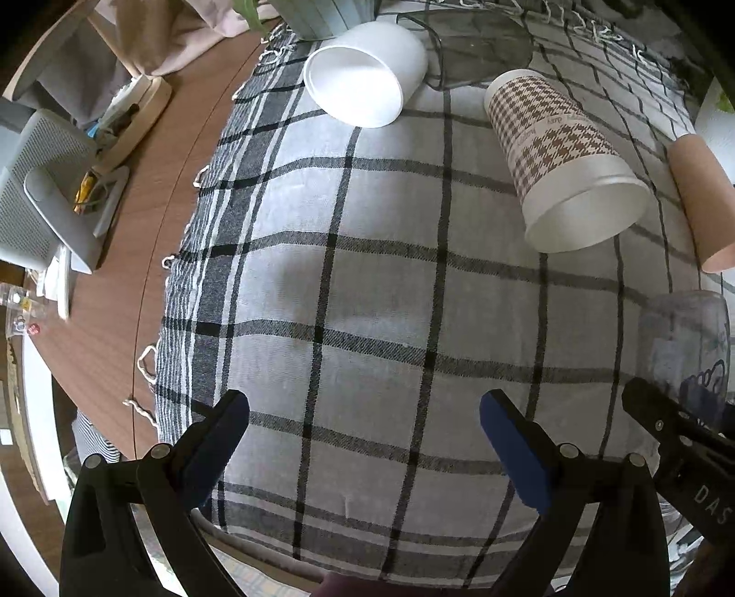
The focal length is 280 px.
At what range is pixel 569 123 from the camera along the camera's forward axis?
7.8 centimetres

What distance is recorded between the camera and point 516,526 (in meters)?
0.113

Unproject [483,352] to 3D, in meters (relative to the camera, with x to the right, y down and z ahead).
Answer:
(0.061, 0.020, 0.133)

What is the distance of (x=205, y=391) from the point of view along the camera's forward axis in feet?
0.524

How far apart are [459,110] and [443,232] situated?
10.2 cm

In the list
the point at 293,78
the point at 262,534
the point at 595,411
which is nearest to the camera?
the point at 595,411

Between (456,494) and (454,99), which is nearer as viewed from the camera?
(456,494)

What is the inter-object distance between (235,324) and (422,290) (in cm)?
11.2

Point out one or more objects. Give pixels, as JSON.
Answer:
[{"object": "desk", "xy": [115, 276]}]

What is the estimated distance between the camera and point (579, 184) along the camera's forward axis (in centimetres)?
7.6

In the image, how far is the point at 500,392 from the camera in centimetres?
9.9

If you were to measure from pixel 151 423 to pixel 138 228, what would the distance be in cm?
18.6

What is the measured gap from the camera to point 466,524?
120 mm

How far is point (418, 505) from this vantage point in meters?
0.127

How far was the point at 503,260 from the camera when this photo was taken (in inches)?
5.39

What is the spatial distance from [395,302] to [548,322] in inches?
3.35

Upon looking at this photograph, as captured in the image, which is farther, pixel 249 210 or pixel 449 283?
pixel 249 210

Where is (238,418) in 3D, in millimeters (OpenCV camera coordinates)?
(-47, 40, 92)
